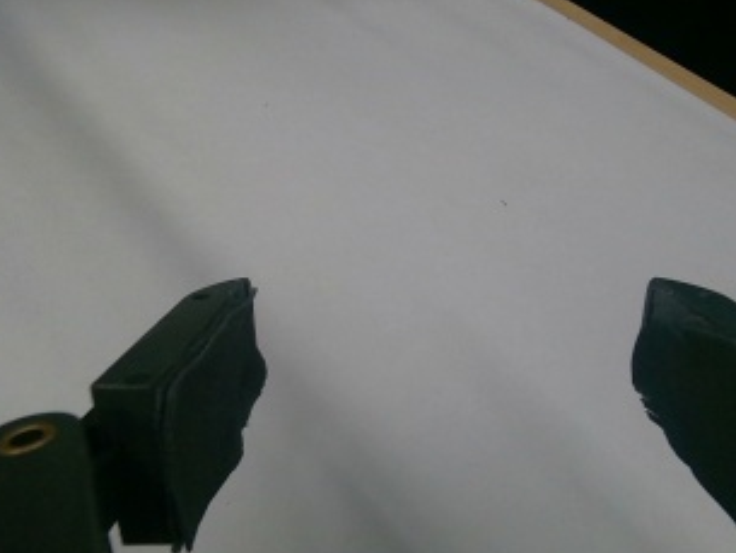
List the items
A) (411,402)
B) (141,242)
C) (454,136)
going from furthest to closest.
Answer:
(454,136) > (141,242) > (411,402)

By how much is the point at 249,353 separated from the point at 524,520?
10.3 centimetres

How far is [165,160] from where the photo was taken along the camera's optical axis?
8.49 inches

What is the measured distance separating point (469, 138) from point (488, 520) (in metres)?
0.185

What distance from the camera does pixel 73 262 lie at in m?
0.177

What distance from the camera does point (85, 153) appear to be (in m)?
0.210

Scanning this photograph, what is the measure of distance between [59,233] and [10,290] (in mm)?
26

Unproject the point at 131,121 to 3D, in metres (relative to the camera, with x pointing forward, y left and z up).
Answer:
(0.227, 0.100, 0.066)

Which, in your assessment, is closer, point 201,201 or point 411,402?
point 411,402

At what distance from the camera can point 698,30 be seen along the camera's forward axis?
1.316 metres

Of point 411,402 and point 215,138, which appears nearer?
point 411,402

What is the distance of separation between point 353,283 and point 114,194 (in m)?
0.095

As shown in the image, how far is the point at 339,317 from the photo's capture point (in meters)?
0.180

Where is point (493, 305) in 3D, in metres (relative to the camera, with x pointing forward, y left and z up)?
(0.196, -0.048, -0.011)

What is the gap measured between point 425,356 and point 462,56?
0.224 m

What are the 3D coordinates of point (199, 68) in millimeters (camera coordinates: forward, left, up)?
(262, 83, 102)

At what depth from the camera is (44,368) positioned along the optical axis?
15.2 cm

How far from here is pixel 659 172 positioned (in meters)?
0.279

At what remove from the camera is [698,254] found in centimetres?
23.9

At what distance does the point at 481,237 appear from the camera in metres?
0.220

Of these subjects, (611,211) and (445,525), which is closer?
(445,525)

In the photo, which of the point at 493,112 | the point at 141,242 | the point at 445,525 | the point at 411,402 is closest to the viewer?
the point at 445,525

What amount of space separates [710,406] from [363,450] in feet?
0.325
